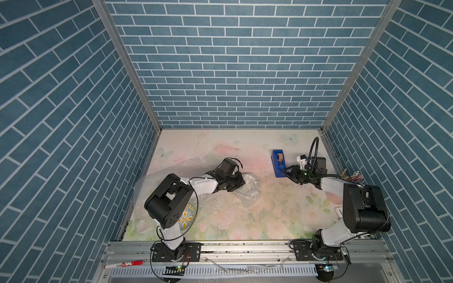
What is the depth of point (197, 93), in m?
1.056
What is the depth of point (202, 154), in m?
1.101
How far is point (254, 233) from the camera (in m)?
0.809
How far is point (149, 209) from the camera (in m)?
0.487
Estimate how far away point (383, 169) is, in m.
0.780
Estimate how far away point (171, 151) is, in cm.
110.6
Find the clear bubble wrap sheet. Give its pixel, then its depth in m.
(141, 225), 0.824 m
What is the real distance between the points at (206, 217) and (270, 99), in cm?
77.1
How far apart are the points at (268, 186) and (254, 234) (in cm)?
26.2
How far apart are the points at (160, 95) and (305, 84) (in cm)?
86.9
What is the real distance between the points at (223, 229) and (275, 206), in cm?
28.1
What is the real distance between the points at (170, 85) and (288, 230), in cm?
99.4
